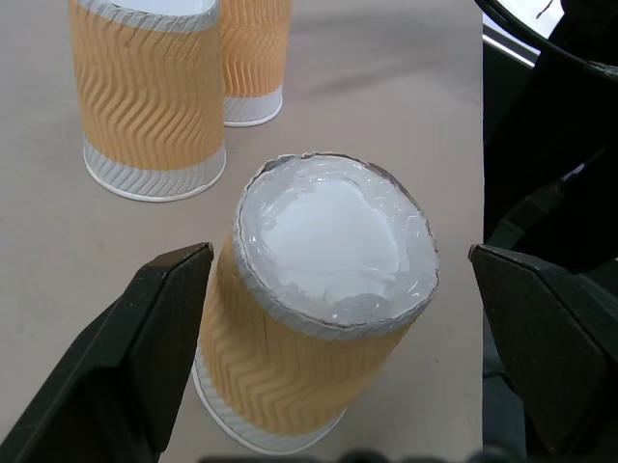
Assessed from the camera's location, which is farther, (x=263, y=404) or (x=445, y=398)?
(x=445, y=398)

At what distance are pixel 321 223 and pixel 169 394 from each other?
5.0 cm

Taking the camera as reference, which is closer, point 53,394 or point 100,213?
point 53,394

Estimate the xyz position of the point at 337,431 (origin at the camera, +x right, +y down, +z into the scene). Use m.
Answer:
(0.011, 0.076, 0.146)

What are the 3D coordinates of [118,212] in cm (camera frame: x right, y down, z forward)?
(-9.1, -1.1, 18.1)

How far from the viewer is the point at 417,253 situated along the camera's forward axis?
0.096 m

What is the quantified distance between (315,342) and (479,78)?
383mm

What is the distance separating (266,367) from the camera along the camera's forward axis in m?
0.098

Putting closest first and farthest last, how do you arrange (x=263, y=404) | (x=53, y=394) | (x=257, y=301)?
1. (x=53, y=394)
2. (x=257, y=301)
3. (x=263, y=404)

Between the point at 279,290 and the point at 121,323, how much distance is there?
31 millimetres

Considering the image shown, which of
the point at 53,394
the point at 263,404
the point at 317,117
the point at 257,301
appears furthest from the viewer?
the point at 317,117

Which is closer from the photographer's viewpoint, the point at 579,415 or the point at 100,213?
the point at 579,415

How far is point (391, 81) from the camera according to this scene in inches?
12.87

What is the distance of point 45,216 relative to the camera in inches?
6.71

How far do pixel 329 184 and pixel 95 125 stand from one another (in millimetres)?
122

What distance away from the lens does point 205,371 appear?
13.3 centimetres

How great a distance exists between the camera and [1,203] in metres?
0.169

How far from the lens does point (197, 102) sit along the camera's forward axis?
0.165 meters

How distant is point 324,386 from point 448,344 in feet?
0.342

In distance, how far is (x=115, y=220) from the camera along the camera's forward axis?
178 millimetres

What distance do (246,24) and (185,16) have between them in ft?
0.231

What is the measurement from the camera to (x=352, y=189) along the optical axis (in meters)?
0.104

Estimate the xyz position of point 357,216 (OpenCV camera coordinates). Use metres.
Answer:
(0.013, -0.005, 0.099)
